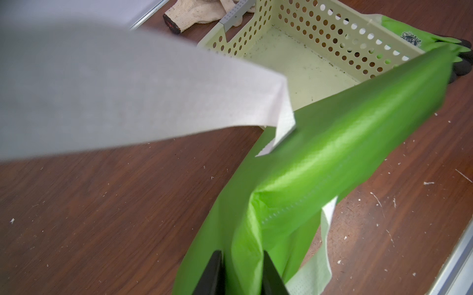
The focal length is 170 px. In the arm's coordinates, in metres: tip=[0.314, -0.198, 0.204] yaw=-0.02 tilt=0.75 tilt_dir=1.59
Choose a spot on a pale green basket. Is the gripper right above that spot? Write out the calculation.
Pale green basket: pixel (337, 39)
Going straight down, the gripper lands at: (236, 253)
Error right in the image: about 0.175 m
Error up in the image: about 0.296 m
Image right, in the arm's axes = (cos(yaw), sin(yaw)) = (cos(-0.02), sin(-0.02)) = (1.000, -0.020)
Image up, in the arm's axes = (-sin(yaw), cos(yaw)) = (0.020, 1.000)
Move = error right * image right + error up * image up = 0.175 * (1.000, -0.020) + 0.296 * (0.020, 1.000) = (0.181, 0.292) m
Goal = tip + move = (0.314, -0.198) + (0.181, 0.292) = (0.495, 0.094) m
Distance to move = sqrt(0.181^2 + 0.292^2) = 0.344 m
Lined up (within 0.02 m)? 0.344 >= 0.02, so no
